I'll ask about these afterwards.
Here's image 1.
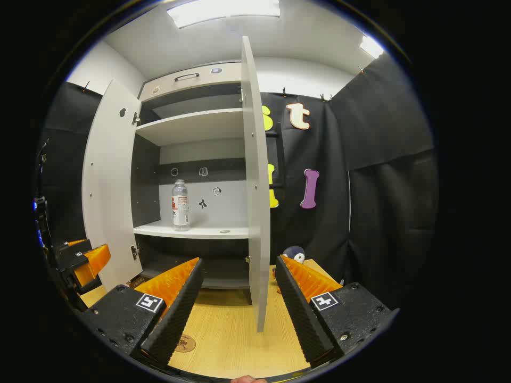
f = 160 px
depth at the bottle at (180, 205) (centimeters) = 54.9
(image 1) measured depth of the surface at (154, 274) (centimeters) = 46.2
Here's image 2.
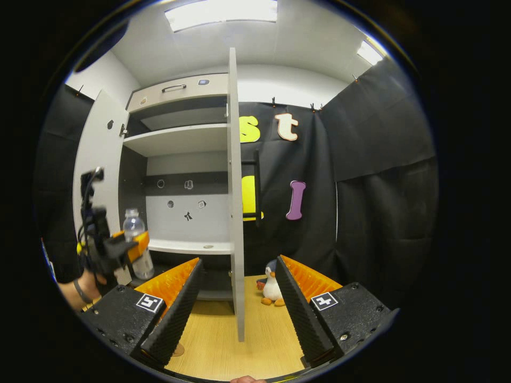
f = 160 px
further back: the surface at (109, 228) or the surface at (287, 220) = surface at (287, 220)
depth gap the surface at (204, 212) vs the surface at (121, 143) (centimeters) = 30.0
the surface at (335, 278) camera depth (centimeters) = 92.9
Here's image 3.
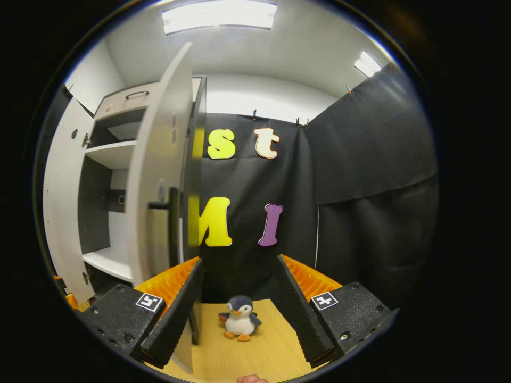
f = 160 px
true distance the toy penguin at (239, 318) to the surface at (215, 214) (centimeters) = 59.2
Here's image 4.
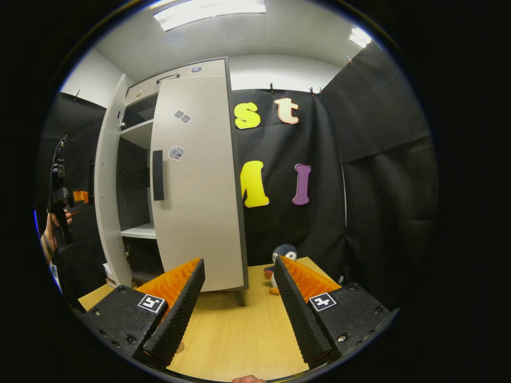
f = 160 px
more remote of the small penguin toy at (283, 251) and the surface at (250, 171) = surface at (250, 171)
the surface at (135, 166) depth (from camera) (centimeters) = 62.0
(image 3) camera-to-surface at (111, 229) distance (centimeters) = 52.7
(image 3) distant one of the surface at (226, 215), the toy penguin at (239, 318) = surface at (226, 215)
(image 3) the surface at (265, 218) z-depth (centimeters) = 89.1
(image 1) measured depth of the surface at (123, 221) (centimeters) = 43.4
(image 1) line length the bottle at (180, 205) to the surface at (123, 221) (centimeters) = 24.8
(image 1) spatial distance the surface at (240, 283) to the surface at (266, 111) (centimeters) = 112.0
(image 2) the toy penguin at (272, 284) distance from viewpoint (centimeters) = 53.1
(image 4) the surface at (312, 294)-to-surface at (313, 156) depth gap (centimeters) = 90.8
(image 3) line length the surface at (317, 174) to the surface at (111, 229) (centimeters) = 124.6
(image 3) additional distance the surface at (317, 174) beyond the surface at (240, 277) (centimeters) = 18.7
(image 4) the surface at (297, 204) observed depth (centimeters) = 95.8
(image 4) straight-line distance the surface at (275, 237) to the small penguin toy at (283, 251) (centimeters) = 39.7
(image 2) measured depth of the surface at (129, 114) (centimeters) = 46.2
